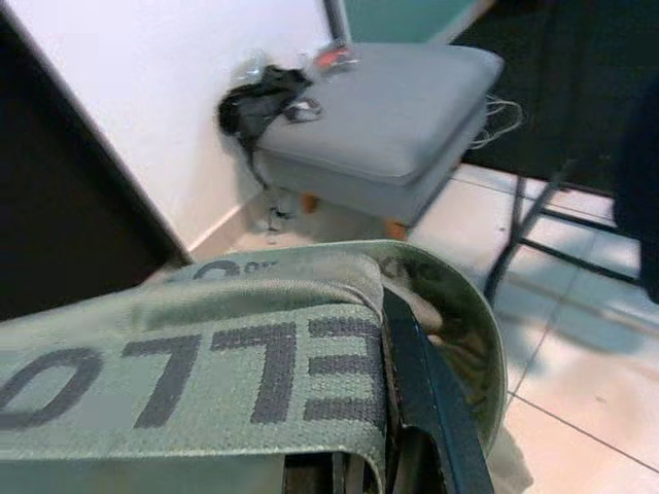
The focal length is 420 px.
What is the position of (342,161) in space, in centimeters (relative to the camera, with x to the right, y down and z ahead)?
(3.0, -17.2, 86.4)

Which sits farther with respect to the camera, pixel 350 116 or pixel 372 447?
pixel 350 116

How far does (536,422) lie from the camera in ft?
2.51

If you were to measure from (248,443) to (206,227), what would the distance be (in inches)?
48.06

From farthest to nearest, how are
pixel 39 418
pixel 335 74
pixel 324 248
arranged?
pixel 335 74
pixel 324 248
pixel 39 418

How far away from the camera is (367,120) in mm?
917

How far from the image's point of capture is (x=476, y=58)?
101.8cm

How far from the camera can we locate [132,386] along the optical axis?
81 mm

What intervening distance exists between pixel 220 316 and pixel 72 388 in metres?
0.03

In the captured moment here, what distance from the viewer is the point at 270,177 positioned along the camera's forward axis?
3.571 ft

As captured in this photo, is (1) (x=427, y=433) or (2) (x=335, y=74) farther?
(2) (x=335, y=74)

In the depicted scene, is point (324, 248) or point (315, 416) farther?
point (324, 248)

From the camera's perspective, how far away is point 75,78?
0.86m

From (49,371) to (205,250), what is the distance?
118.8 cm

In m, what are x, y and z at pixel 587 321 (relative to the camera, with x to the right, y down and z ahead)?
(0.549, 0.165, 0.872)

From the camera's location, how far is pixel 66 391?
8.7 cm

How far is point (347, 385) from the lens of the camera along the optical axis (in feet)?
0.23

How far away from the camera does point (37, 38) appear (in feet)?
2.63

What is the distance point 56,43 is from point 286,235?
0.71m

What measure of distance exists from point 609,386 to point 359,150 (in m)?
0.66

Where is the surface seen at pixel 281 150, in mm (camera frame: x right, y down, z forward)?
(-107, -214, 958)

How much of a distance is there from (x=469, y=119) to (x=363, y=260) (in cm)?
102.0

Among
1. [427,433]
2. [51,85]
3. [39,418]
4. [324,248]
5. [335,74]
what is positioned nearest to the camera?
[427,433]
